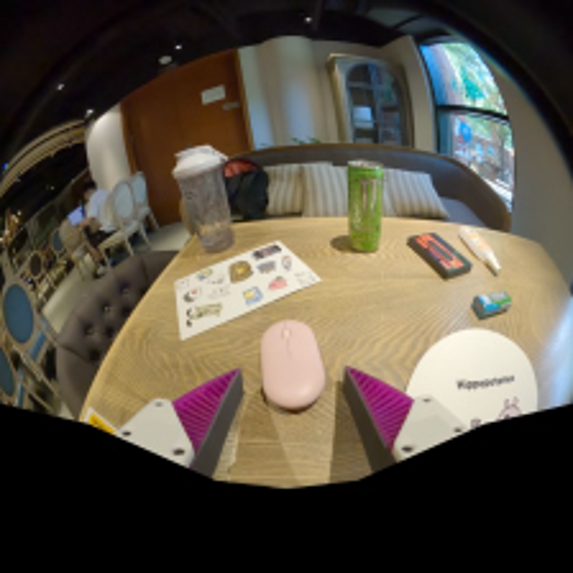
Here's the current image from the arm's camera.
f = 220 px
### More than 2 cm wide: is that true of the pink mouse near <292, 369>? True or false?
True

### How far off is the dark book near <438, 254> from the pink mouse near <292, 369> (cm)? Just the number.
30.6

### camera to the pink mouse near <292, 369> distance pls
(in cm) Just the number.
19.6

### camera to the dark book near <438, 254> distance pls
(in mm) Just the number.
313

